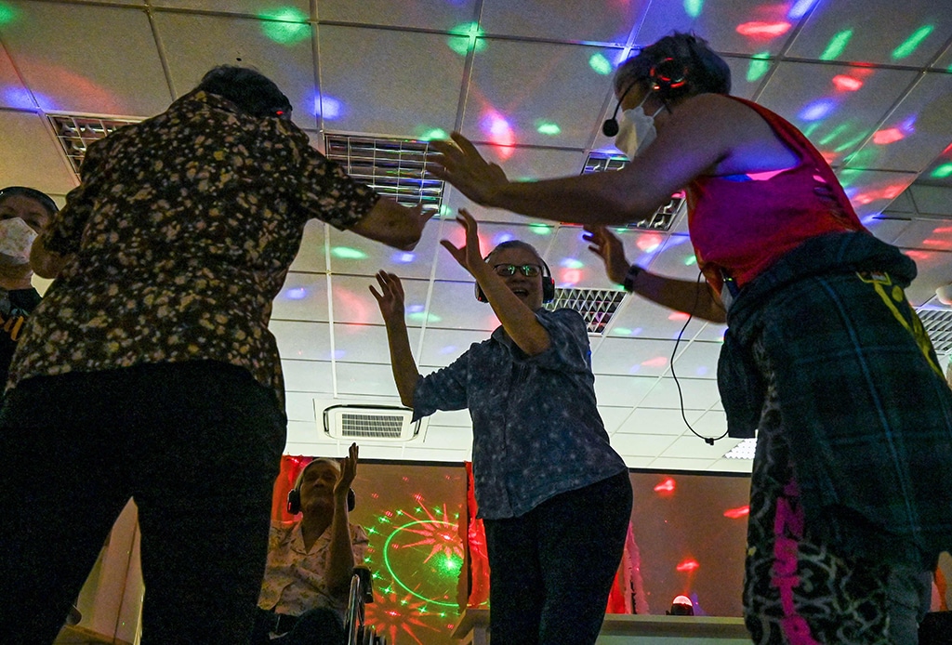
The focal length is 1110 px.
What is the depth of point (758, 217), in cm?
185.8
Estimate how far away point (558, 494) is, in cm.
257.1
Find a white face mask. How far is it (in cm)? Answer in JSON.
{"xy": [636, 130], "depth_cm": 216.9}
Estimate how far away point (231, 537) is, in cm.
174.0
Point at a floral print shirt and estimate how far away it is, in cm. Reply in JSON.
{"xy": [183, 242], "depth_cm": 187.1}
